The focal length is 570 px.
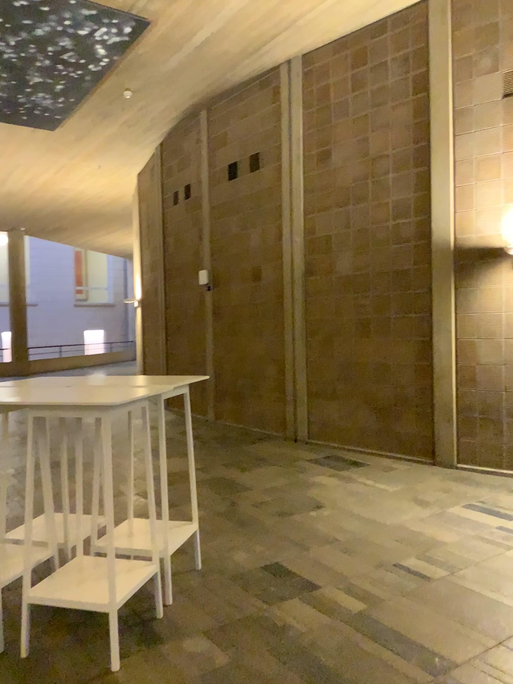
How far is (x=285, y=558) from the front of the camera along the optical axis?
3.57 meters

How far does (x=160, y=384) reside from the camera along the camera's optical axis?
3043 mm

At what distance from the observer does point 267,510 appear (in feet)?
14.6

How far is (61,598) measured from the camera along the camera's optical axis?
2525mm

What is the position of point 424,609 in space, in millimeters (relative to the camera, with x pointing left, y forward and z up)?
(-871, 2920, -1412)

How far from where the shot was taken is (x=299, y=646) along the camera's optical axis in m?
2.62

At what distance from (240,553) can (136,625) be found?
978 mm

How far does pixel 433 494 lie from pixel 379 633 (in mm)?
2173

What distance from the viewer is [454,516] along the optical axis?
4266mm

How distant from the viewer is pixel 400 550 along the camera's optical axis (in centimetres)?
367

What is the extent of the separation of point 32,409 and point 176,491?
86.8 inches

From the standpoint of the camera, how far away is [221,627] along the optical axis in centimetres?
279

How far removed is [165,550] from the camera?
10.0 ft

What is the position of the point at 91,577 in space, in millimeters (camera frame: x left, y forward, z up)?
(786, 2713, -1159)

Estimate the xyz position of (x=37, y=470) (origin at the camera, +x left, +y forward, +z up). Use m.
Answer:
(1.26, 3.29, -0.79)
